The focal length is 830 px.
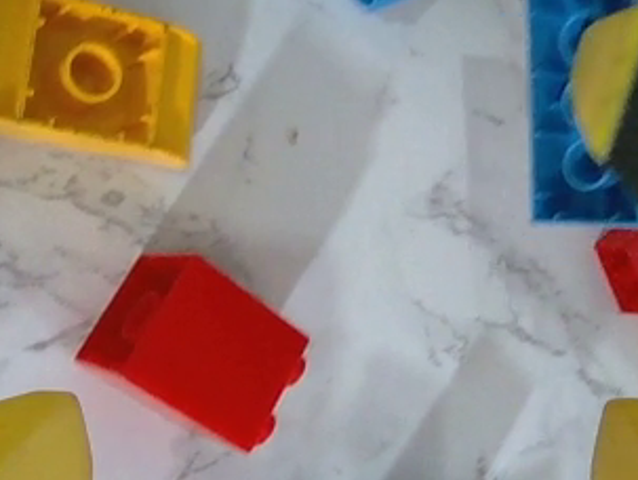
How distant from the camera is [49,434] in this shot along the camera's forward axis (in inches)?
3.37

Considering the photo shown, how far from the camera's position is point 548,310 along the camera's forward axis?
0.301 m

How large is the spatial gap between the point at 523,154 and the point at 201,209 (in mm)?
130

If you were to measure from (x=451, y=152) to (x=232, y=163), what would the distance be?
0.083 metres

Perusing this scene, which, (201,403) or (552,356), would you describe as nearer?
(201,403)

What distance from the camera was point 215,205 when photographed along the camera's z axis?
22.6cm

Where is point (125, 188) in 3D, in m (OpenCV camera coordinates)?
(-0.050, -0.013, 0.212)

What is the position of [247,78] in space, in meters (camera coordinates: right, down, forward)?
(-0.020, -0.046, 0.232)

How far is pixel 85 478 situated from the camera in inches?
3.86

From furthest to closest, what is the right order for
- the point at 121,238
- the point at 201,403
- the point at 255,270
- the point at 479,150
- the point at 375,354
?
1. the point at 479,150
2. the point at 375,354
3. the point at 255,270
4. the point at 121,238
5. the point at 201,403

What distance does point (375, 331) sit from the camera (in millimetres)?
257

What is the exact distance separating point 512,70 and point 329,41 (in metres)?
0.081

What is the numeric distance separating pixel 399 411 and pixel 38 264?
121 mm

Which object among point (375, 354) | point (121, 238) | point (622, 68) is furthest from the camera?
point (375, 354)

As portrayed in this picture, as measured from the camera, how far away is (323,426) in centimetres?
24.5

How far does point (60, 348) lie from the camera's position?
0.202 metres

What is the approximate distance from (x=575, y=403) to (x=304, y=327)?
0.411ft

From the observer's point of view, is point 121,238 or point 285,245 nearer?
point 121,238

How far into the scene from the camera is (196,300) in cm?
18.8

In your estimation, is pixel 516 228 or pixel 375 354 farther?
pixel 516 228

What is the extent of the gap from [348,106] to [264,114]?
30 mm

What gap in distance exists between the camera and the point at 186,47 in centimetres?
20.0

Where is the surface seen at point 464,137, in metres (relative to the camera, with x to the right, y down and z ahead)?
(0.050, -0.035, 0.279)
